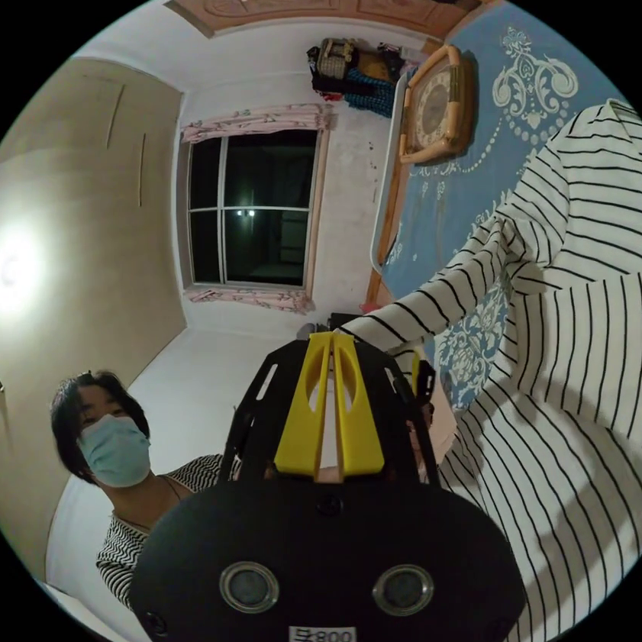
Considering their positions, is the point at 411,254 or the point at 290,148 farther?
the point at 290,148

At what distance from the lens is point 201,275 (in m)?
4.41

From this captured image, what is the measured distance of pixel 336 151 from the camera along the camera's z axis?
2.96m

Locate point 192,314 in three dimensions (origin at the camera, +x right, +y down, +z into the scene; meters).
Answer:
(-2.986, -0.189, 4.483)

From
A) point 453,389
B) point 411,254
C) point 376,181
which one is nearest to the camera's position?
point 453,389

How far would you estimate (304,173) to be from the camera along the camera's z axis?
3.41 m

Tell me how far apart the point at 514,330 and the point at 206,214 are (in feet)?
16.26

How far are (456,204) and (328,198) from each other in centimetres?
325.4

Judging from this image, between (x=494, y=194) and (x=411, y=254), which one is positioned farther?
(x=411, y=254)

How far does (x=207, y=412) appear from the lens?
2853 mm

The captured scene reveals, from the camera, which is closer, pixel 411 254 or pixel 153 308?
pixel 411 254

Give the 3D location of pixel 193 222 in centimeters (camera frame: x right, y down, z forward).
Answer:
(-269.9, -212.5, 384.9)

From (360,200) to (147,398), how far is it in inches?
197.23

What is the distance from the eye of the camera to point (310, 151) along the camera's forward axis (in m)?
3.20

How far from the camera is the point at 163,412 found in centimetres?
267.2

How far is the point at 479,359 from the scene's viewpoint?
0.47 meters

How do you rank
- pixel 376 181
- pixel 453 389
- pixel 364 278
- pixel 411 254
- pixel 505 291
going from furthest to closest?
pixel 364 278 → pixel 376 181 → pixel 411 254 → pixel 453 389 → pixel 505 291

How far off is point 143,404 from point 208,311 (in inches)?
94.13

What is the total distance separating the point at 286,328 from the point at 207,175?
3634 millimetres

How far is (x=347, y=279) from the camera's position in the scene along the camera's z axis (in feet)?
13.32

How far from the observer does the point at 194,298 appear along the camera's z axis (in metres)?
4.18

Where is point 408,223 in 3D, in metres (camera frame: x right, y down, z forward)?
(0.466, -0.534, 1.034)

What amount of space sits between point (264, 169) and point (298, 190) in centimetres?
78.9
